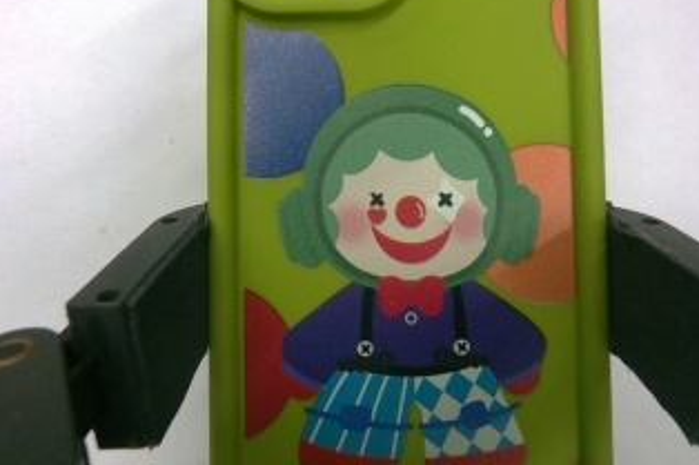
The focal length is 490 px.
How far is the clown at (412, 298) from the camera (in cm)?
8.4
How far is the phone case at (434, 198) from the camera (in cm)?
8.5
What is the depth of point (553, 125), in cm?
8.4
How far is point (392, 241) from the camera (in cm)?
8.3
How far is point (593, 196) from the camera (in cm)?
8.3
